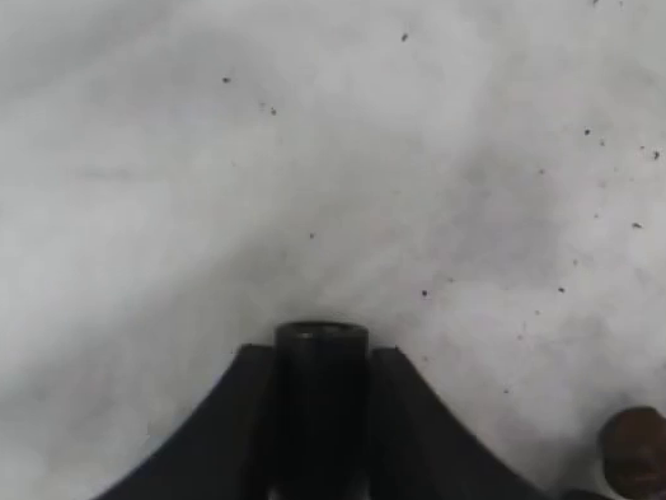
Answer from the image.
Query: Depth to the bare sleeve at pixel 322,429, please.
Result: around 10.8 cm
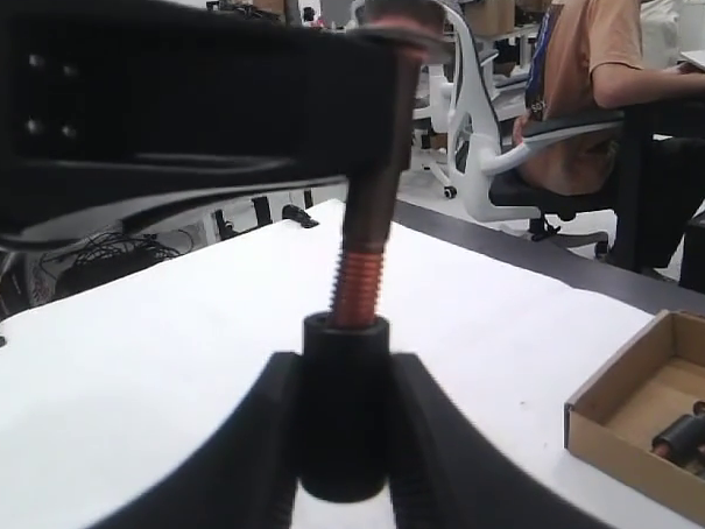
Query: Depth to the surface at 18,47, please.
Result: around 9.6 cm
